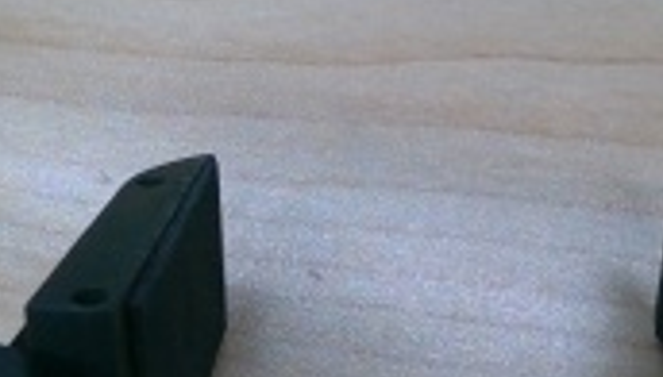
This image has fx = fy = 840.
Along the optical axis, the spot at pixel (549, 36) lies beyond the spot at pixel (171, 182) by 4.3 centimetres.
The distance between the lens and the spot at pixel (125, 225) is 8.1 centimetres.
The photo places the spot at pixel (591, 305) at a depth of 11.0 centimetres.
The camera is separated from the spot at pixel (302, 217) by 11.8 centimetres.
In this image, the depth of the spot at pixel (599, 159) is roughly 12.1 centimetres.
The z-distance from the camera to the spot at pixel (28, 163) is 12.4 centimetres.
